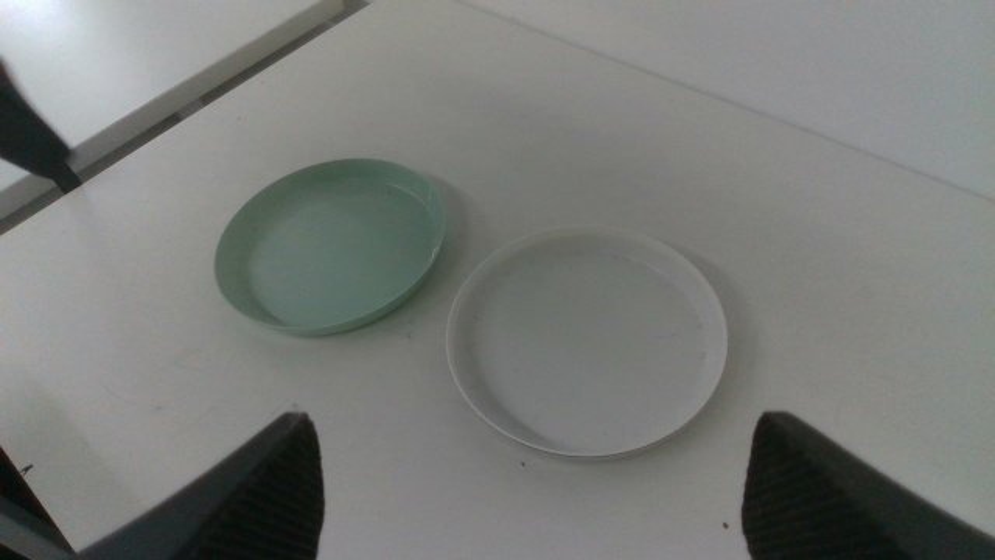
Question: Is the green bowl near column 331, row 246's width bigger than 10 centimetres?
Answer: Yes

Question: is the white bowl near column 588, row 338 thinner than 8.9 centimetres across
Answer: No

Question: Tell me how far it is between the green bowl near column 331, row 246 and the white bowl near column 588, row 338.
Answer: 23.1 centimetres

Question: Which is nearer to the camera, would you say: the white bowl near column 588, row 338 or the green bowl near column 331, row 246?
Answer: The white bowl

